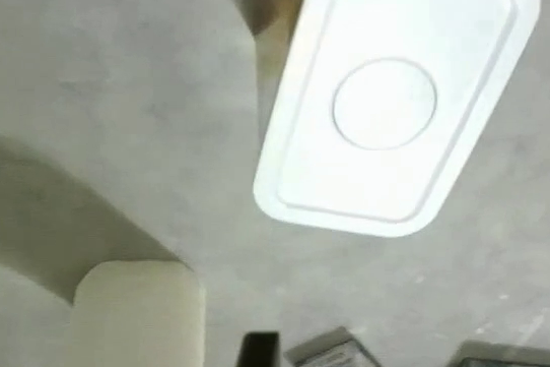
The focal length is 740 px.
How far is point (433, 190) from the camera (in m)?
0.406
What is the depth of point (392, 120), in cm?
37.0
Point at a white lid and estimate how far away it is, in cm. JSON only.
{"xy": [417, 16], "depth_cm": 33.2}
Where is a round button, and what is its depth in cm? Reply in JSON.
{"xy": [386, 98], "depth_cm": 36.0}
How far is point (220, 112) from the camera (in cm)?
54.3
